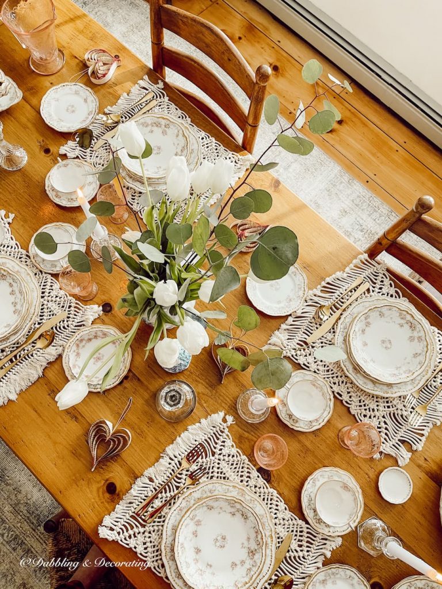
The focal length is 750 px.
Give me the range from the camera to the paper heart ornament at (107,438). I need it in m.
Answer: about 1.78 m
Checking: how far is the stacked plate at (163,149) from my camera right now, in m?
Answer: about 2.00 m
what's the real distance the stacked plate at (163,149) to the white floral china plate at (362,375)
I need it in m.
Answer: about 0.79 m
